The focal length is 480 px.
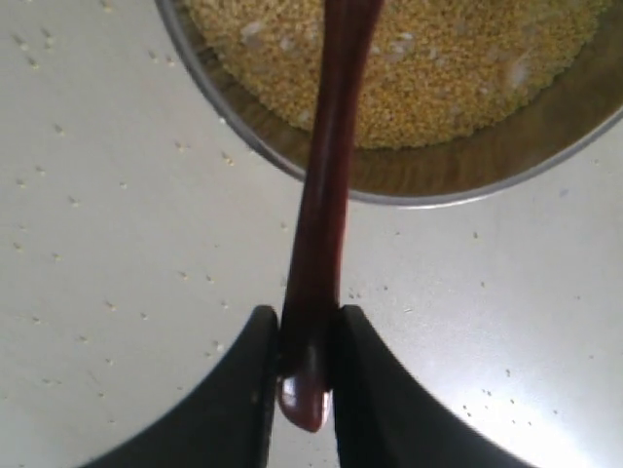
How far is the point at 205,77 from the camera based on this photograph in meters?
0.101

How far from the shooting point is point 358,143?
0.138 meters

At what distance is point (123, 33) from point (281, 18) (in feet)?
0.207

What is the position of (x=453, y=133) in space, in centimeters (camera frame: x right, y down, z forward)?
(4.3, -2.4, 14.5)

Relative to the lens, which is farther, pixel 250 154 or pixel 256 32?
pixel 250 154

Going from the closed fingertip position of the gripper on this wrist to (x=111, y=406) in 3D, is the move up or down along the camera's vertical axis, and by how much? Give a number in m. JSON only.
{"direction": "down", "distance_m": 0.059}

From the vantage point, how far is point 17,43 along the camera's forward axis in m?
0.144

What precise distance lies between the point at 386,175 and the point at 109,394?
0.174 meters

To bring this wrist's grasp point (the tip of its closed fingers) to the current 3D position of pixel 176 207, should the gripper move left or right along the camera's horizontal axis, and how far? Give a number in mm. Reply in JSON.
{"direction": "left", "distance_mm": 50}

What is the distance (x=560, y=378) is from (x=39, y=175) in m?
0.311

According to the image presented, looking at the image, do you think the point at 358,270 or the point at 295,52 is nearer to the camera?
the point at 295,52

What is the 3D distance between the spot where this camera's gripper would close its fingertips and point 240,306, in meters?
0.101

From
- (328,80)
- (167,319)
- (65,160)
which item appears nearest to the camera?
(328,80)

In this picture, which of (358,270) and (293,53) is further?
(358,270)

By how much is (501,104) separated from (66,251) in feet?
0.526

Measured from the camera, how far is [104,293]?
0.642ft

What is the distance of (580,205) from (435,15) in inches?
5.94

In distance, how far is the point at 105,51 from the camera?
0.495 ft

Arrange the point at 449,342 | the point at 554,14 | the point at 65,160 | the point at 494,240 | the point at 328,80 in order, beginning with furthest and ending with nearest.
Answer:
the point at 449,342 > the point at 494,240 > the point at 65,160 > the point at 554,14 > the point at 328,80

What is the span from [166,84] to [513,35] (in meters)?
0.107

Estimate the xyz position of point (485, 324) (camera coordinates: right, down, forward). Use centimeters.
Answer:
(9.5, 6.0, 26.3)

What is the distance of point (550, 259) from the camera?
24.9 centimetres

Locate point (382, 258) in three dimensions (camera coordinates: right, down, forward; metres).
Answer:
(0.033, 0.021, 0.221)

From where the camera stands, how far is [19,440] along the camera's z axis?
22.6cm

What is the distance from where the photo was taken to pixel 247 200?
0.621 ft

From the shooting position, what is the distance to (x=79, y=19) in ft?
0.475

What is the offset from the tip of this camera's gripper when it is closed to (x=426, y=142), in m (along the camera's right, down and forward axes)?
(0.036, -0.053, 0.024)
